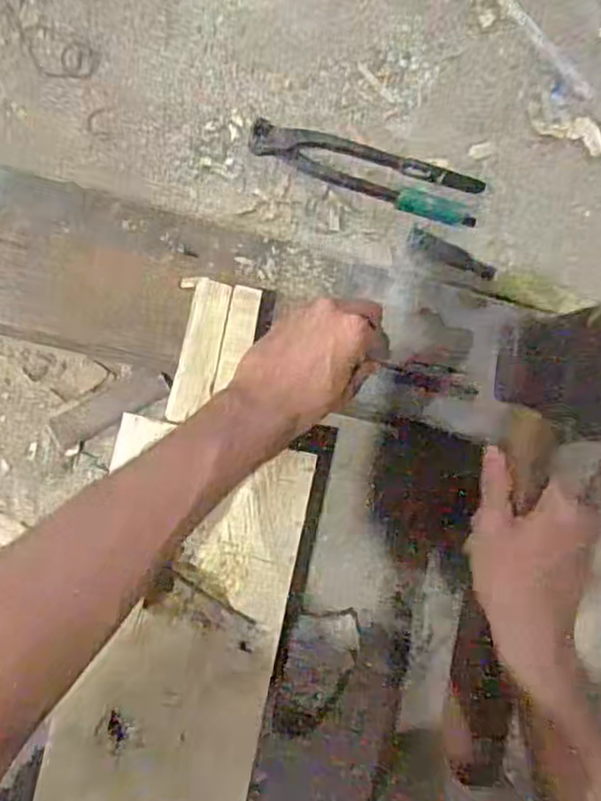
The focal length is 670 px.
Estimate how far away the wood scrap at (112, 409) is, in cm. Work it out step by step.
Edges: (53, 439), (164, 373)
True size ≈ 10.8 cm
Size in pixels = √((164 − 53)² + (439 − 373)²) = 129 px
Depth = focal length × true size / size in pixels = 670 × 10.8 / 129 = 56.1 cm
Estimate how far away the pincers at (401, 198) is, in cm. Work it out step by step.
Edges: (248, 143), (472, 211)
True size ≈ 20.7 cm
Size in pixels = √((472 − 248)² + (211 − 143)²) = 234 px
Depth = focal length × true size / size in pixels = 670 × 20.7 / 234 = 59.3 cm
